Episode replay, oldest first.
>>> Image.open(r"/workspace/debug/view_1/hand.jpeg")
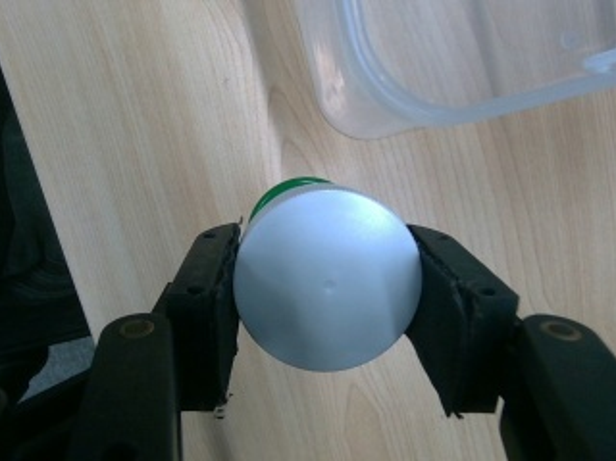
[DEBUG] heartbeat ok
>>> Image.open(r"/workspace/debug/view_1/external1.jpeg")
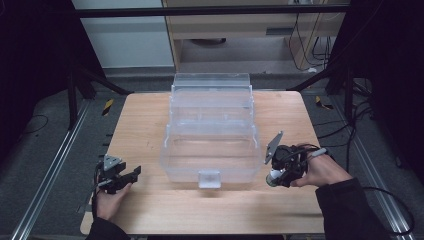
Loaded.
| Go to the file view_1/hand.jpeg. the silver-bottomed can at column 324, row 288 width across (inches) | 1.6 |
